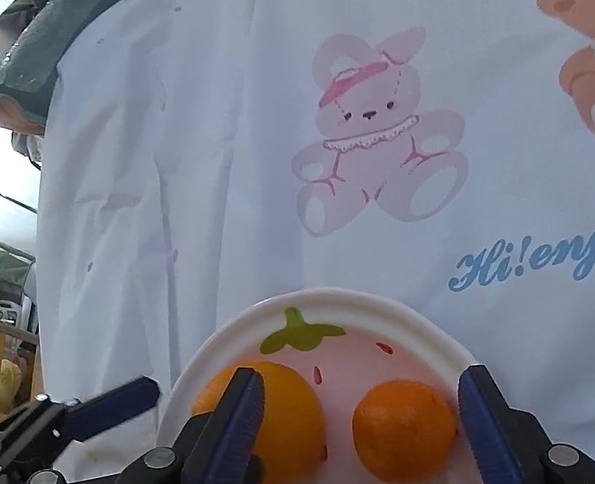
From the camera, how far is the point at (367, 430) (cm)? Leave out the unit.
15.0
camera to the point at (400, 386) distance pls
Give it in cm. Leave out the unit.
14.9
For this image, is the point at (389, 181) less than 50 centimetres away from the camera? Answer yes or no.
Yes
